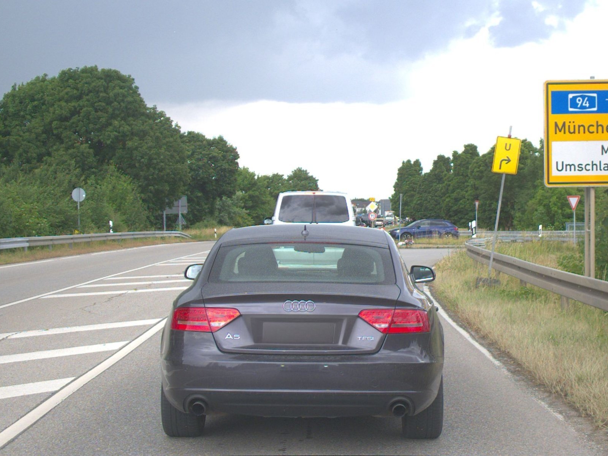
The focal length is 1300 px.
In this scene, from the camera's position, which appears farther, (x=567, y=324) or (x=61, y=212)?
(x=61, y=212)

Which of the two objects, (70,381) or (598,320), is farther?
(598,320)

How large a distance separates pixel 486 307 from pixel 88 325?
5509mm

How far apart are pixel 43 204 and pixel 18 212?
250 centimetres

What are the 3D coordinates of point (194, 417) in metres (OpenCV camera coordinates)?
(-0.65, 1.11, 7.69)

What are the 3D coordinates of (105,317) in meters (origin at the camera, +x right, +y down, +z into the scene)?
(-2.78, 1.24, 18.22)

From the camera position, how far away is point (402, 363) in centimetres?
749

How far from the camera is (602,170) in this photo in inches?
718

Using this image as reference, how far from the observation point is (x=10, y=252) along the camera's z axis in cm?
3969

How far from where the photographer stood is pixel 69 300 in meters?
21.3

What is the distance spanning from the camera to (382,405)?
7.38 meters

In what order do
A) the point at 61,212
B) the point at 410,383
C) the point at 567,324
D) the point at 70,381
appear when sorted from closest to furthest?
the point at 410,383
the point at 70,381
the point at 567,324
the point at 61,212

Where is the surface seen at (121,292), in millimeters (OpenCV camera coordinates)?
(-3348, 1175, 23867)

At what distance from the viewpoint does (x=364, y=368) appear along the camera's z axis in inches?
293

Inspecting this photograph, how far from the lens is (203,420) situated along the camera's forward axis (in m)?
7.66

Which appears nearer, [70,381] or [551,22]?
[70,381]

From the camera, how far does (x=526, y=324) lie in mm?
15580

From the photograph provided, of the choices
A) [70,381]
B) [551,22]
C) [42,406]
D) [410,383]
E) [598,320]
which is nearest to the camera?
[410,383]

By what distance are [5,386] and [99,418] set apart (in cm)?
205

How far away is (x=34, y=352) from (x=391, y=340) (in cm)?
714

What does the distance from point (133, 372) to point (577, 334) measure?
4.67 m

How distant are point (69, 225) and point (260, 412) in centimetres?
4933

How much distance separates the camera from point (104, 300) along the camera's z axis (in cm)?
2153
